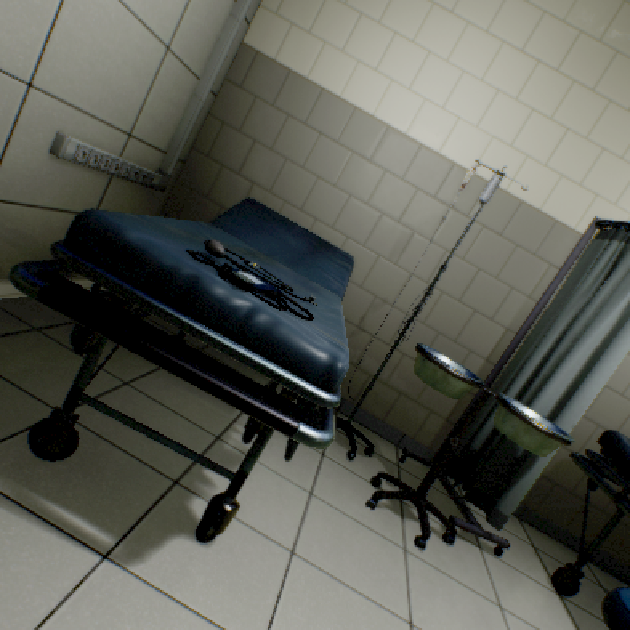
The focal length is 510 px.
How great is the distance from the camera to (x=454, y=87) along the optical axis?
341cm

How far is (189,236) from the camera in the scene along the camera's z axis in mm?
1737

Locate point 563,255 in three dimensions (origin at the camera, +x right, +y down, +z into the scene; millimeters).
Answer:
(1621, -374, 3411)

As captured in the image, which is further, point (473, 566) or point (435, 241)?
point (435, 241)

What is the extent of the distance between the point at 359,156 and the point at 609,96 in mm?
1561

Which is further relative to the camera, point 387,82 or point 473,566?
point 387,82

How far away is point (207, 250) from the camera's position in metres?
1.55

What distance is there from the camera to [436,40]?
3.40 meters

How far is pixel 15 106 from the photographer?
6.76ft

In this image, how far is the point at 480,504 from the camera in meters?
2.80

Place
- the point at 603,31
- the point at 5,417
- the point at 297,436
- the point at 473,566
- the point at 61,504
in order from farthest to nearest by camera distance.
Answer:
the point at 603,31
the point at 473,566
the point at 5,417
the point at 61,504
the point at 297,436

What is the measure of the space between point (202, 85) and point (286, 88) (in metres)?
0.57

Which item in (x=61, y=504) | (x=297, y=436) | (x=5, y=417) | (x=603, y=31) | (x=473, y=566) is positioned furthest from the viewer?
(x=603, y=31)

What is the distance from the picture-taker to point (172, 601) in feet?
4.37

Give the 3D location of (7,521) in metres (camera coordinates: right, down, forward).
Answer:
(-0.81, 0.55, 1.30)

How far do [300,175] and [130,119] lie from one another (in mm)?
1175

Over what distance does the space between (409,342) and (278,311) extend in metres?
2.45

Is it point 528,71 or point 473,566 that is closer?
point 473,566

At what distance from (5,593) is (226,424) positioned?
1445mm

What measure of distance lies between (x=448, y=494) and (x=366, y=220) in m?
1.90

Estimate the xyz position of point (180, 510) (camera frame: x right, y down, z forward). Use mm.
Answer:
(-464, 676, 1711)

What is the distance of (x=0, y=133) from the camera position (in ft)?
6.75

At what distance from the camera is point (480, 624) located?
202cm
